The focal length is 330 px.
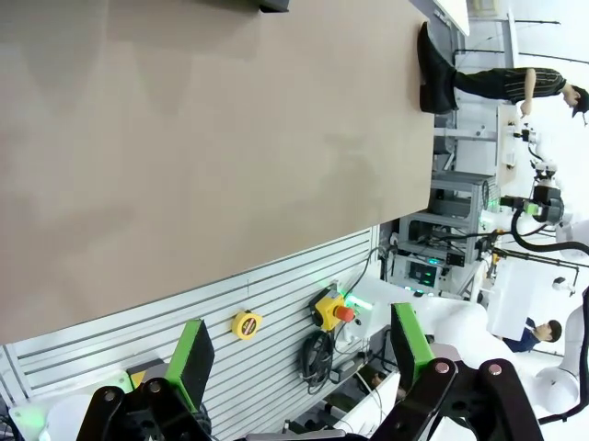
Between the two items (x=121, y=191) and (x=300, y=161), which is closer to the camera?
(x=121, y=191)

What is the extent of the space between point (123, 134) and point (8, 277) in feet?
0.65

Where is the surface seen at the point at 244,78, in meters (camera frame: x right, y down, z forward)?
(-0.068, -0.200, 0.423)

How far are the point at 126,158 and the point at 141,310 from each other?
30.0 centimetres

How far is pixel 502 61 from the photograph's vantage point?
304.5 centimetres

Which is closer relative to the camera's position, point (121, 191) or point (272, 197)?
point (121, 191)

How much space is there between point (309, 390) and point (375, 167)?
24.96 inches

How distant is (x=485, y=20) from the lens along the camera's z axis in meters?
3.00

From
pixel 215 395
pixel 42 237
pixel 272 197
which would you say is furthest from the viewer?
pixel 215 395

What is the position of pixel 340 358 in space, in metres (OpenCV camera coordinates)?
(0.148, 0.422, 1.001)

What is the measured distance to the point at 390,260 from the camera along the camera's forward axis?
113.67 inches

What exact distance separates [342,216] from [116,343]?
479 mm

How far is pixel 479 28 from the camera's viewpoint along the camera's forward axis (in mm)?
3112

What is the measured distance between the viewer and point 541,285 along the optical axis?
2.68m

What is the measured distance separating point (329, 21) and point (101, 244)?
51.3 centimetres

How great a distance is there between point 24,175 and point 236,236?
0.29m

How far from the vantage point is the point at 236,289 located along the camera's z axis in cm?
66.9

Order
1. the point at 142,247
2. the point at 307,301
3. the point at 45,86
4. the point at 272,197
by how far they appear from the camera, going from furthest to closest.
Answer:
the point at 307,301, the point at 272,197, the point at 142,247, the point at 45,86

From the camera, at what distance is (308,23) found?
0.49 meters

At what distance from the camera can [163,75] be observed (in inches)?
13.38

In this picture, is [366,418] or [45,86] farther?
[366,418]

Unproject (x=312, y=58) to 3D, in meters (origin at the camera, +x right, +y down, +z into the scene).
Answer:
(0.030, -0.279, 0.510)

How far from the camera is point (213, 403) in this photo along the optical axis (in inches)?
26.36
